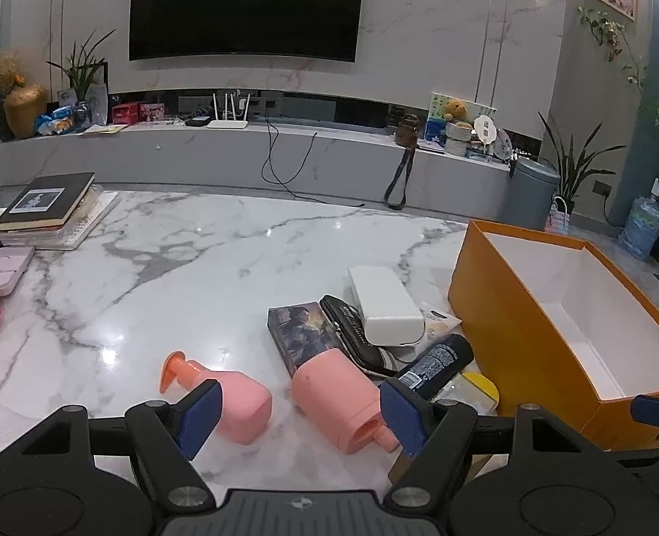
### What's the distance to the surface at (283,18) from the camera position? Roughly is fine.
Estimated at 1.6 m.

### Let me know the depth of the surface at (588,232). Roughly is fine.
Approximately 2.2 m.

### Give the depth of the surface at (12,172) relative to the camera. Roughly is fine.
About 1.8 m.

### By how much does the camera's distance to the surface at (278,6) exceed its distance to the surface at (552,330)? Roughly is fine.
Just about 1.3 m.

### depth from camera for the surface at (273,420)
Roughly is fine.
About 0.3 m from the camera.

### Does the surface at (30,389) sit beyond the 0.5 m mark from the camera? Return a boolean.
False

